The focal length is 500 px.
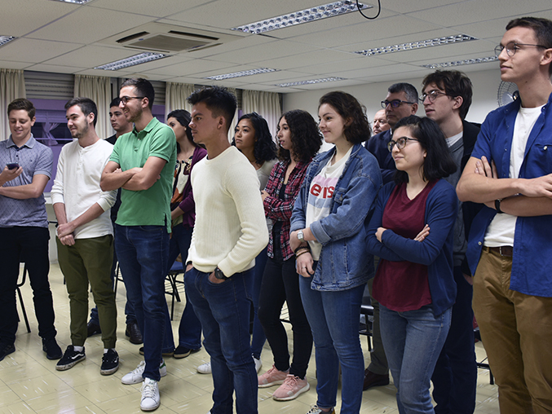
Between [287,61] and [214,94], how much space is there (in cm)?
442

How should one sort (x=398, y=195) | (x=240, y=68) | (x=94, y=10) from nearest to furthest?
(x=398, y=195) < (x=94, y=10) < (x=240, y=68)

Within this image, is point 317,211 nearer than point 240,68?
Yes

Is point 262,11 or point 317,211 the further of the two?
point 262,11

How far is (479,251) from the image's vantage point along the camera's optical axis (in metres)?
1.79

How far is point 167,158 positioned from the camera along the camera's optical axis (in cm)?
278

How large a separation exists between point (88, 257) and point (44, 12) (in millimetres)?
2252

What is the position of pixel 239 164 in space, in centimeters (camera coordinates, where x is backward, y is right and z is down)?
(-208, -15, -18)

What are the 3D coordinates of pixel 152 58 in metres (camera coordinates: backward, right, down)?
(-6.16, -1.52, -1.83)

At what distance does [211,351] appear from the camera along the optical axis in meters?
2.25

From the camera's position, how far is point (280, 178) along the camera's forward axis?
2.88m

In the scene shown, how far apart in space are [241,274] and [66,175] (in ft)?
5.68

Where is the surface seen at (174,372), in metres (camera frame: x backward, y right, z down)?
(-3.22, -0.66, 1.06)

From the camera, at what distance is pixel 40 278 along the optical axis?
137 inches

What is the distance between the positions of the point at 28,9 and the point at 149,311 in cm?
281

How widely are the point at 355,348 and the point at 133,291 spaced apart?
4.67ft

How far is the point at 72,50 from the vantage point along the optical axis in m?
5.61

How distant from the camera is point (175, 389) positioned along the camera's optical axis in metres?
2.96

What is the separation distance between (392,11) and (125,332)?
11.2ft

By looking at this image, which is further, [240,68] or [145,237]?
[240,68]

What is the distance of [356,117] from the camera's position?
225 cm

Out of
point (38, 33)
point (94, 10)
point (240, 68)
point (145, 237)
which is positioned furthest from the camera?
point (240, 68)

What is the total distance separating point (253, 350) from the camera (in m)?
3.15
